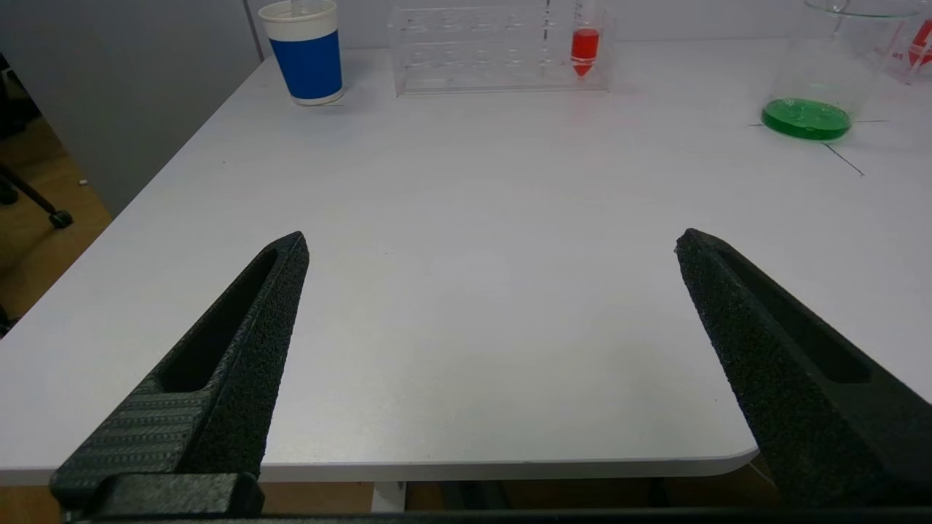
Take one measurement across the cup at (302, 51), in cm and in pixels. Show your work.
True span ~ 6.7 cm
Edges: (275, 54), (339, 49)
Span in pixels = sqrt((339 - 275)**2 + (54 - 49)**2) = 64 px
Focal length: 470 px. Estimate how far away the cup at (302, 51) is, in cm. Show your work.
Distance = focal length * true span / span in pixels = 470 * 6.7 / 64 = 49.2 cm
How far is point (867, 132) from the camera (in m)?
0.437
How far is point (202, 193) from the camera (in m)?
0.398
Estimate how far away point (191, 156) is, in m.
0.450
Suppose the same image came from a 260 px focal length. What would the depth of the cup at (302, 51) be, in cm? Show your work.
Distance = focal length * true span / span in pixels = 260 * 6.7 / 64 = 27.2 cm
